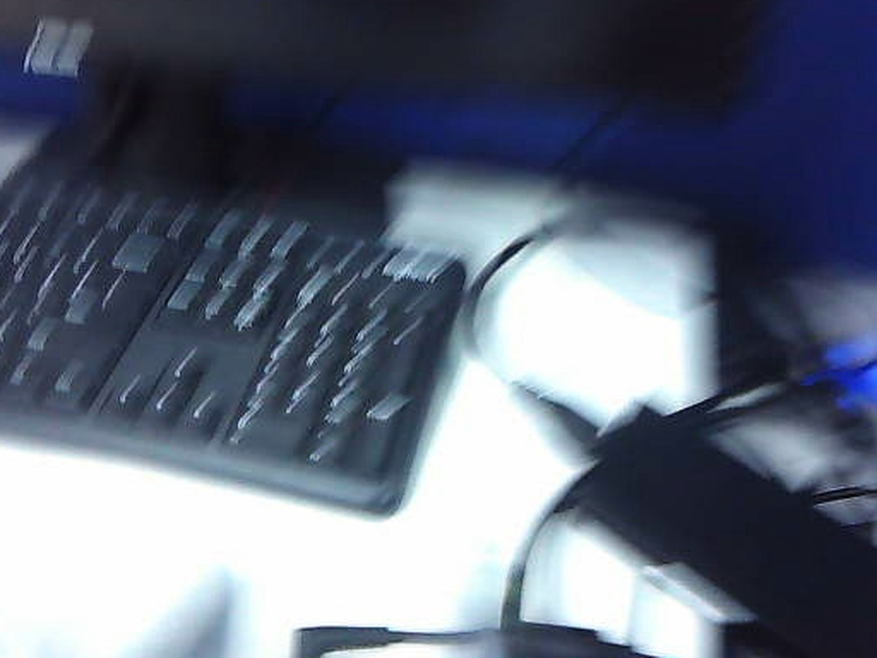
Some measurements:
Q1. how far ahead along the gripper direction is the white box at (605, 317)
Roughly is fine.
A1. 291 millimetres

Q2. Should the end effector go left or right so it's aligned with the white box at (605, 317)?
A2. right

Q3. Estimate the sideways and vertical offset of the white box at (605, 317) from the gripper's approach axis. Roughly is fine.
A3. right: 104 millimetres and down: 181 millimetres

